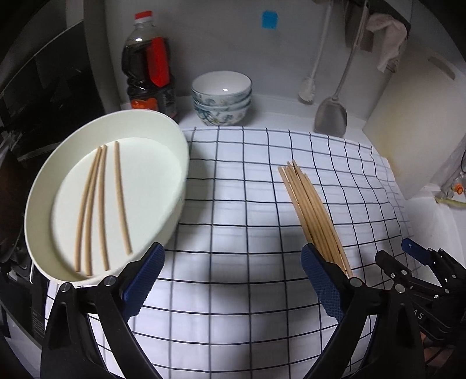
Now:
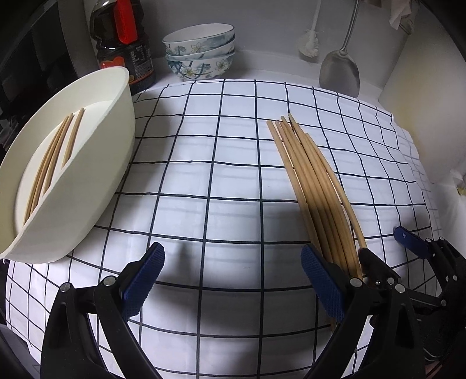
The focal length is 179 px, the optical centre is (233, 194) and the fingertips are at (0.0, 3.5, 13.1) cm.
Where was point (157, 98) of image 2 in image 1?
[190, 142]
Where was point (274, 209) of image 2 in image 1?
[286, 231]
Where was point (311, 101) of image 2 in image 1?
[308, 146]
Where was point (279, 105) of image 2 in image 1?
[285, 152]
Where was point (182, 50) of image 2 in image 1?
[211, 102]
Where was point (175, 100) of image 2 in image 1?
[207, 146]
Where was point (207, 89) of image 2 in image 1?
[231, 137]
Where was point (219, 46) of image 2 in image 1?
[241, 101]
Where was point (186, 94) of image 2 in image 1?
[214, 141]
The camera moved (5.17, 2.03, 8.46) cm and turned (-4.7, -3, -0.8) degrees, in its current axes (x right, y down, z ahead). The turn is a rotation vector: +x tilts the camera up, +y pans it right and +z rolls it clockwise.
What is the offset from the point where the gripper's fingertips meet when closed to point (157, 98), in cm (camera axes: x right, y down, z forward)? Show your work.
In image 1: (190, 142)
Lens distortion: too large to triangulate
Depth by eye: about 22.1 cm
Right of the camera: about -11.3 cm
Down from the camera: about -14.3 cm
From the fingertips = (right, down, depth) - fingertips = (-11.3, -14.3, 22.1) - (0.0, 3.5, 13.1) = (-11.3, -17.8, 9.0) cm
If I closed now, would that point be between the fingertips? no
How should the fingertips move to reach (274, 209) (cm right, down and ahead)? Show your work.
In image 1: (286, 231)
Lens distortion: too large to triangulate
Depth by eye: about 15.6 cm
Right of the camera = (x - centre x) * depth / focal length = (274 - 233) * 15.6 / 179 = 3.6 cm
Down from the camera = (y - centre y) * depth / focal length = (209 - 194) * 15.6 / 179 = 1.3 cm
From the fingertips = (right, down, depth) - fingertips = (3.6, 1.3, 15.6) - (0.0, 3.5, 13.1) = (3.6, -2.2, 2.5) cm
If I closed now, would that point be between the fingertips? no
